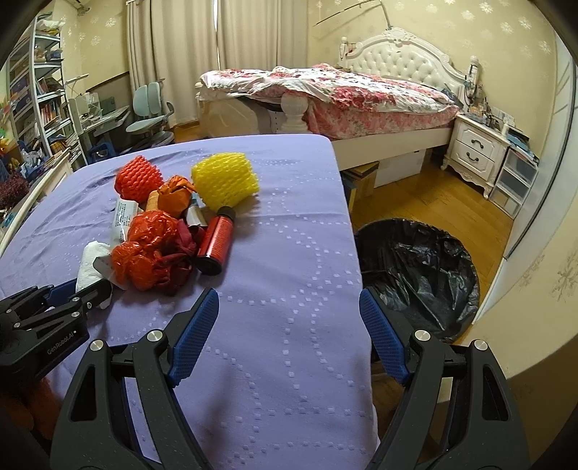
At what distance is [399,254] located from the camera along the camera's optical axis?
1.373 ft

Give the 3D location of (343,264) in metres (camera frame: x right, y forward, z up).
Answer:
(0.044, 0.179, -0.025)

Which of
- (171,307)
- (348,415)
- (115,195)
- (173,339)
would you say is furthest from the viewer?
(115,195)

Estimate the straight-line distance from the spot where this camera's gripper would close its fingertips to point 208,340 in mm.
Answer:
69

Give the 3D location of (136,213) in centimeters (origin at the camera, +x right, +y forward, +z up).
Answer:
(-16.3, 19.5, 2.1)

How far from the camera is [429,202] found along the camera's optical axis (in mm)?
1251

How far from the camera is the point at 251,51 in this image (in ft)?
7.175

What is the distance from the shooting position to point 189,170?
0.320 meters

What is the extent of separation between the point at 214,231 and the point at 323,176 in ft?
0.529

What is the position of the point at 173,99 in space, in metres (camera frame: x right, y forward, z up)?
(-1.454, 2.134, 1.673)

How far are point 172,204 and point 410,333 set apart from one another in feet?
0.733

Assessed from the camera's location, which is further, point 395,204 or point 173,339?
point 395,204

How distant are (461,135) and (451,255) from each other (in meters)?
1.695

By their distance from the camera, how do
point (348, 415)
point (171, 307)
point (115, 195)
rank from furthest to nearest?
point (115, 195) > point (171, 307) > point (348, 415)

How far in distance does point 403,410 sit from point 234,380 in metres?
0.109

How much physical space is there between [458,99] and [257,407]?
2.265 metres

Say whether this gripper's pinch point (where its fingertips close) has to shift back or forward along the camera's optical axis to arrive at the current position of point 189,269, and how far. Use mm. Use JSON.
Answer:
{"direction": "forward", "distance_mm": 31}

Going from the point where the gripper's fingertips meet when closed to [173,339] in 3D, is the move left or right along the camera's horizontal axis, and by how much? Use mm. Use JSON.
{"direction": "left", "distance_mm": 45}

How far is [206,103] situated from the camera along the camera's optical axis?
165.2cm

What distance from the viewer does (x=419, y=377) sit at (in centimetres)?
5.0

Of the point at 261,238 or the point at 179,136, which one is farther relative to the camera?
the point at 179,136

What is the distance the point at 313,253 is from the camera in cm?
18.9

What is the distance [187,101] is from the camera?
2260mm

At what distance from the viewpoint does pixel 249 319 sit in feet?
0.482

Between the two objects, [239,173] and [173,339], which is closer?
[173,339]

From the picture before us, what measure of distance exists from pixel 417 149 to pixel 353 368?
157.7 cm

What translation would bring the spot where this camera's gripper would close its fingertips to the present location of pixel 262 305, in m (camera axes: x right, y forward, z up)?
(-0.021, 0.026, -0.015)
